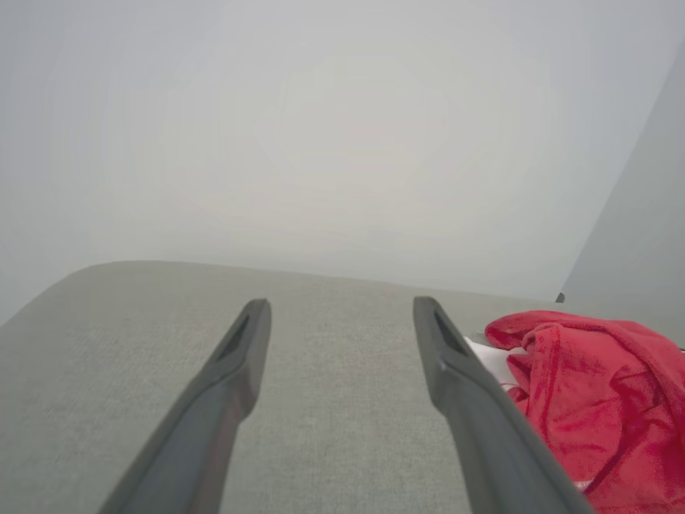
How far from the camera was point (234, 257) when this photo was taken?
703 mm

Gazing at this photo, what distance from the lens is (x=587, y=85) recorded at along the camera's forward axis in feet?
1.98

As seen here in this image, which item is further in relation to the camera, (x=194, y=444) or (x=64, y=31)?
(x=64, y=31)

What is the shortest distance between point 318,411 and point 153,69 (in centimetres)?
56.6

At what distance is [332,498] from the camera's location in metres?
0.23

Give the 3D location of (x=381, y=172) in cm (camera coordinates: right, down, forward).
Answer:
(6.9, -15.0, 64.8)

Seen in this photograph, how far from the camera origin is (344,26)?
550 mm

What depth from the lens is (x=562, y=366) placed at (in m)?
0.25

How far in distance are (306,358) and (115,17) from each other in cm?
56.8

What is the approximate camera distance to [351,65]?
574 millimetres

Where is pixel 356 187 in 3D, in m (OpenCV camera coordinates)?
(0.025, -0.125, 0.659)

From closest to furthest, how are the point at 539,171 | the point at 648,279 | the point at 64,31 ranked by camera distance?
1. the point at 64,31
2. the point at 539,171
3. the point at 648,279

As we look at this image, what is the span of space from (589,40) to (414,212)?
39.3 centimetres

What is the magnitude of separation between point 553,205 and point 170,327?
69.4 cm

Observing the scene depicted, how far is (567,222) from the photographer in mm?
710

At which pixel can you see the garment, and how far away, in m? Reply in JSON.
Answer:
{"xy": [618, 406], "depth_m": 0.247}

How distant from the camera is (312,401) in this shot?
293 millimetres
